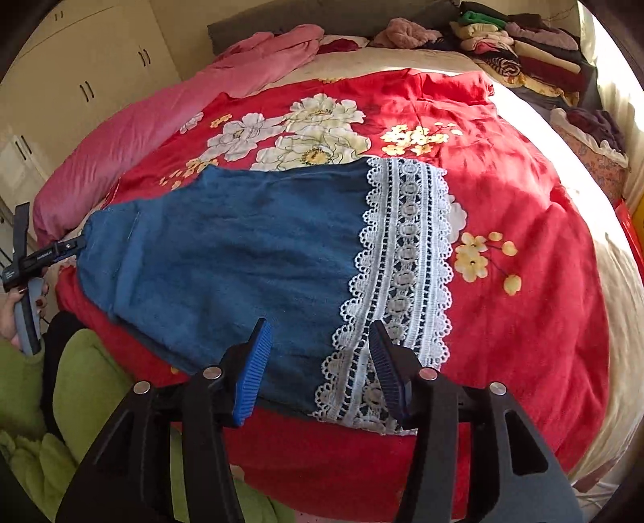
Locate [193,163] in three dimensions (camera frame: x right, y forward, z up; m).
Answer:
(-0.220, 0.367, 0.177)

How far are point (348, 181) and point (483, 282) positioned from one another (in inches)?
5.69

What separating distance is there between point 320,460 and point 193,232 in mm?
233

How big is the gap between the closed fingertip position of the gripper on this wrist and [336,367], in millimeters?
30

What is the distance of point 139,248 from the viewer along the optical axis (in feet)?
0.818

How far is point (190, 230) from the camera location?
237mm

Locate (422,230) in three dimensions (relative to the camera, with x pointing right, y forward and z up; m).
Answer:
(0.077, 0.172, 0.025)

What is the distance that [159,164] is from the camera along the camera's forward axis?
42.2 cm

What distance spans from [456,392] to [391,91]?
1.667 ft

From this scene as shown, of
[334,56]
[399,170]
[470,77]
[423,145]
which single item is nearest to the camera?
[399,170]

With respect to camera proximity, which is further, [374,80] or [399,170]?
[374,80]

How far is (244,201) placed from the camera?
242 millimetres

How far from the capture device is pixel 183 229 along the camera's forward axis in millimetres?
241

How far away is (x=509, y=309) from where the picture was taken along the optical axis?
0.429ft

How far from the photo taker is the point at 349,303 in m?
0.163

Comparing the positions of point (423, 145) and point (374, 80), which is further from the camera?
point (374, 80)

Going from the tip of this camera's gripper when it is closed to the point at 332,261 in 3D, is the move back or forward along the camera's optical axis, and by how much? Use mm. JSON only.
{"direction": "forward", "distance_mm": 54}

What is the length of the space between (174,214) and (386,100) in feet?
1.317

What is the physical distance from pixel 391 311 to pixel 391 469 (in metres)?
0.103

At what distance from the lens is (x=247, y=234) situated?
0.215 metres

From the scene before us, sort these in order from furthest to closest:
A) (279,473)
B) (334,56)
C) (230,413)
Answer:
(334,56), (279,473), (230,413)

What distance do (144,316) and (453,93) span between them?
59.3 centimetres

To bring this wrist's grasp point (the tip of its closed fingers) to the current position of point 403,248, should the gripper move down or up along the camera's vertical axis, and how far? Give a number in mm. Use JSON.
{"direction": "up", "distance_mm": 48}

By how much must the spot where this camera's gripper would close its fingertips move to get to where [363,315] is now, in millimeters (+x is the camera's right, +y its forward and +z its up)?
(27, 27, 4)

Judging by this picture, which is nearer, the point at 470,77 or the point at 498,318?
the point at 498,318

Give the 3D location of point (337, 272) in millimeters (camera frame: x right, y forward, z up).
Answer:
(13, 177, -6)

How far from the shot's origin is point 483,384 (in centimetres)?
11.1
